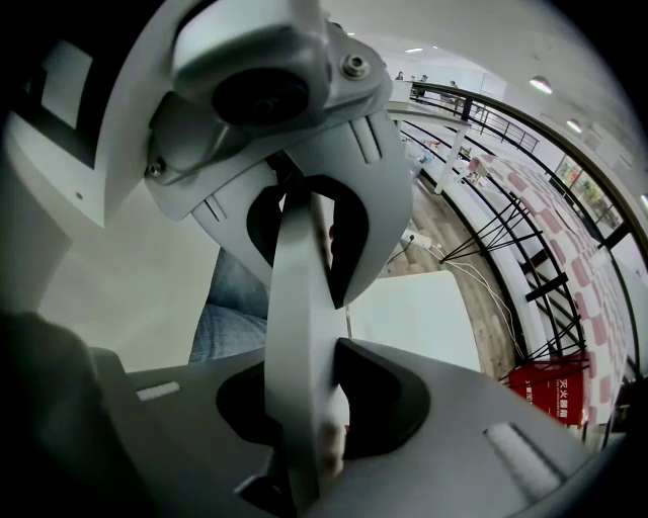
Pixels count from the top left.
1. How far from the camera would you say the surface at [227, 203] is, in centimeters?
6.5 cm
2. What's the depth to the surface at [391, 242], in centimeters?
7.7 cm
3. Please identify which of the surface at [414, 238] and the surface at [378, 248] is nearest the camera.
The surface at [378, 248]
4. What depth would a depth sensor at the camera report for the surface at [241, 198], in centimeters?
6.4 cm
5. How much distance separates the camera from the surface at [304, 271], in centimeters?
5.7 cm
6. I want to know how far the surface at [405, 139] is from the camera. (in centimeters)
166.6 cm
